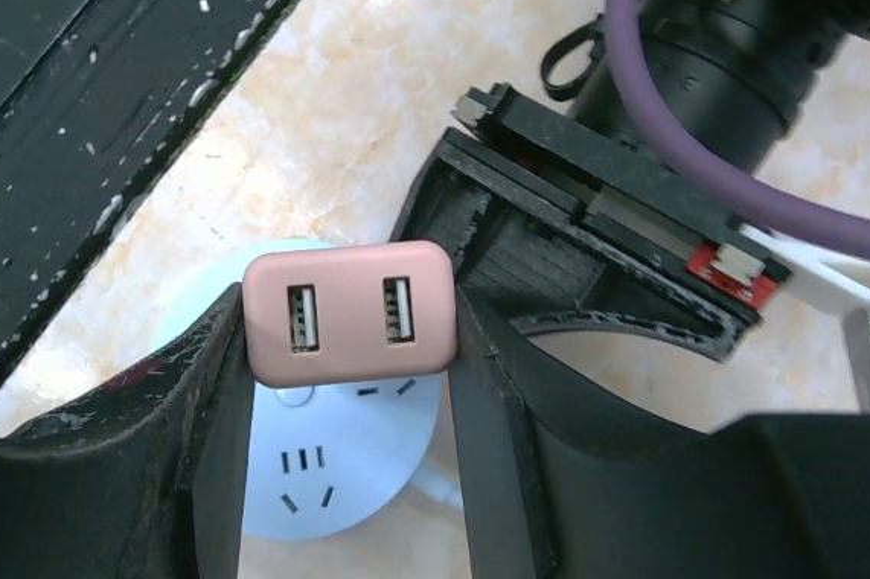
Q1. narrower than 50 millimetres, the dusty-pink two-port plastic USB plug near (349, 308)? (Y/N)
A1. Y.

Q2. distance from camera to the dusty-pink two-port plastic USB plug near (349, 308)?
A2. 123 millimetres.

